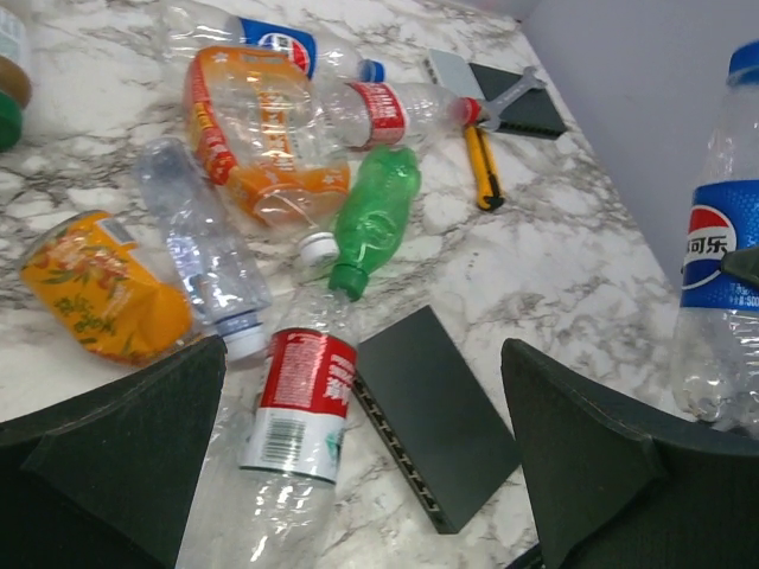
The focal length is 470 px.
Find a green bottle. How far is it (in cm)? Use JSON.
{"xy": [372, 218], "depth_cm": 39.3}
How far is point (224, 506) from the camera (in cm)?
29.3
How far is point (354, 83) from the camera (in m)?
0.46
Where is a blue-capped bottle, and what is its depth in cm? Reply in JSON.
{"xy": [191, 26], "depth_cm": 39.1}
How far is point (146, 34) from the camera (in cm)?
42.7
